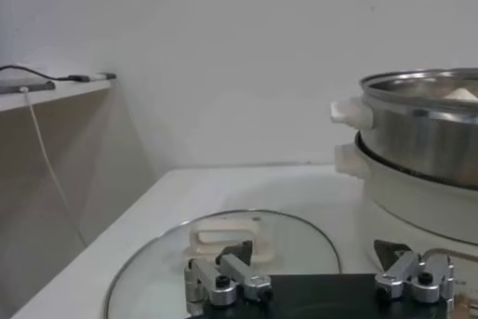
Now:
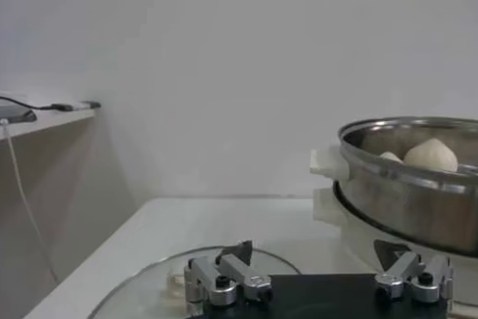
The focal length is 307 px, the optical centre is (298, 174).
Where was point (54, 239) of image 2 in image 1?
[81, 212]
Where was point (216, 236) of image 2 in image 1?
[237, 202]
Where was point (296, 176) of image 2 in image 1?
[314, 142]
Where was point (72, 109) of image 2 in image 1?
[88, 80]
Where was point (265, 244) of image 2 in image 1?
[286, 207]
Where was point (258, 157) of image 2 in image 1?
[275, 124]
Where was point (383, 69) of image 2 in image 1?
[403, 24]
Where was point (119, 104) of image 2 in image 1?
[134, 74]
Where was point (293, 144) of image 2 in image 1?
[310, 109]
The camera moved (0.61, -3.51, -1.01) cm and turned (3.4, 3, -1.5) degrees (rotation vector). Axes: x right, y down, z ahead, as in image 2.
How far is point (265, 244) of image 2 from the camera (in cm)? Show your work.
Match in image 1: (286, 207)
Lens distortion: small
Without the rotation = (286, 207) rotated by (-3.4, -3, 1.5) degrees = (269, 225)
Disparity in y = 225 - 244 = -19 px
Pixels from centre = 225 - 174 = 51 px
Depth = (focal length * move down - pixels from centre * move ahead) / disparity = (307 * (-3.51) - 51 * (-1.01)) / (-19) = (-1077.57 - (-51.51)) / (-19) = -1026.06 / (-19) = 54.0 cm
